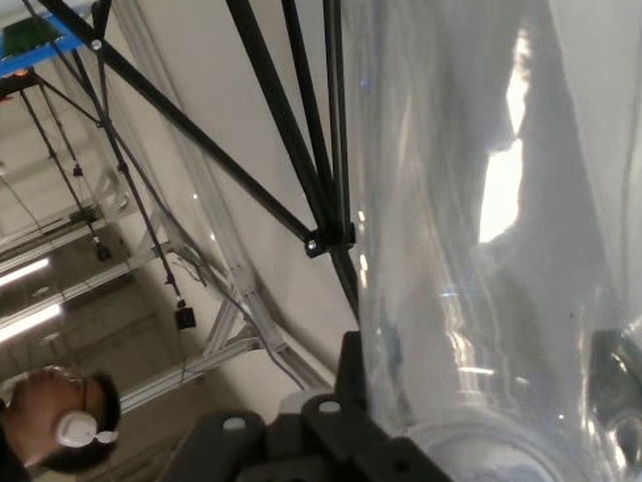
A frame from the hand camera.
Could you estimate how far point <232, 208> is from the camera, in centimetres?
Roughly 278.7 centimetres.

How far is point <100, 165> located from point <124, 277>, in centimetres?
Roughly 70.1 centimetres.

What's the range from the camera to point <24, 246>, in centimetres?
Roughly 503.5 centimetres.

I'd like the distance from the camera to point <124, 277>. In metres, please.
Roughly 4.813 metres.

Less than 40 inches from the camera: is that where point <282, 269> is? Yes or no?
No.

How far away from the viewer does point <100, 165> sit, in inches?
Roughly 192.2 inches.

